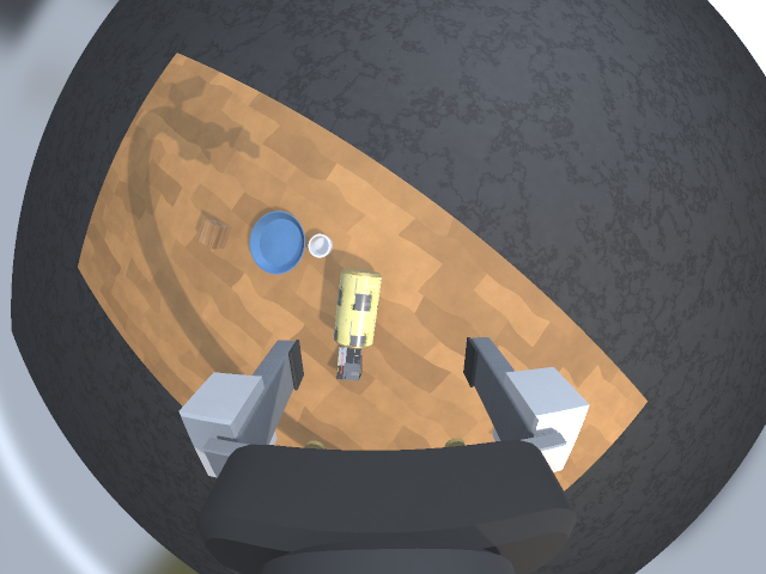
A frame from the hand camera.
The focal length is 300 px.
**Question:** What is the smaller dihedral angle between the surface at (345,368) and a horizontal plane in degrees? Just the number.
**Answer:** 27

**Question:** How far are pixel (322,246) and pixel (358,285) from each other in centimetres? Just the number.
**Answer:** 11.5

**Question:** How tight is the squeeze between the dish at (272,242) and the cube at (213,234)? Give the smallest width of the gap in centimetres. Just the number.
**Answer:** 5.9

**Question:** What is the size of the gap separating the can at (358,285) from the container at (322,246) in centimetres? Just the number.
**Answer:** 4.0

